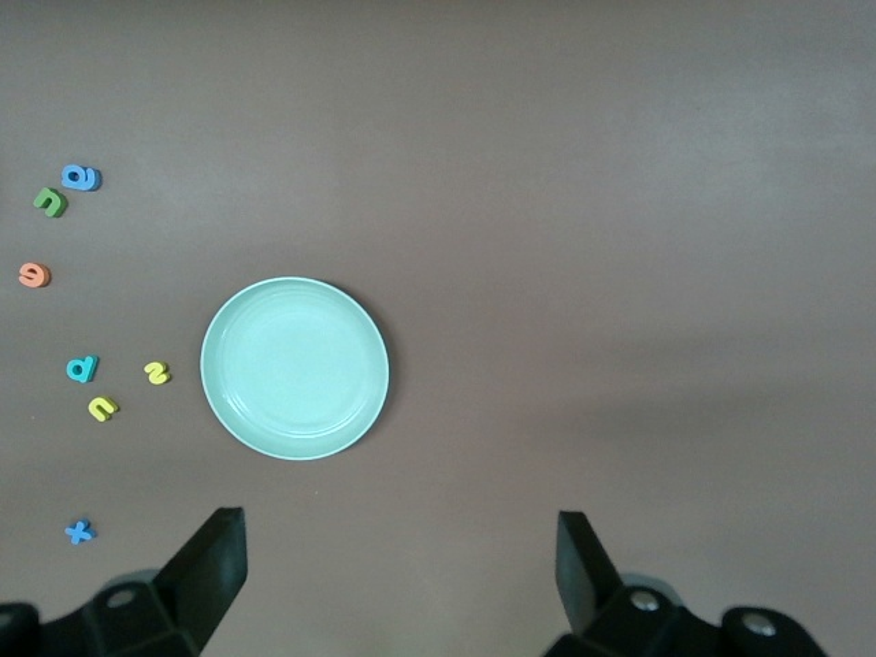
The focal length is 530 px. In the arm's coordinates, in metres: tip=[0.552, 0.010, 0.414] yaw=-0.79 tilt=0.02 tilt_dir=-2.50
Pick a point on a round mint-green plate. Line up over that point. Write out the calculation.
Round mint-green plate: at (293, 352)
Spot straight below the gripper: (428, 333)
Error right in the image ≈ -0.147 m
Error up in the image ≈ -0.019 m
Image right, in the arm's axes = (cos(yaw), sin(yaw)) = (cos(-0.79), sin(-0.79)) = (0.704, -0.710)
Image up, in the arm's axes = (-sin(yaw), cos(yaw)) = (0.710, 0.704)
Move = error right × image right + error up × image up = -0.147 × (0.704, -0.710) + (-0.019) × (0.710, 0.704) = (-0.117, 0.091) m
Target = tip + move = (0.552, 0.010) + (-0.117, 0.091) = (0.435, 0.101) m
Length of the move = √((-0.117)² + 0.091²) = 0.148 m
Already lined up (within 0.02 m)? 0.148 ≥ 0.02, so no
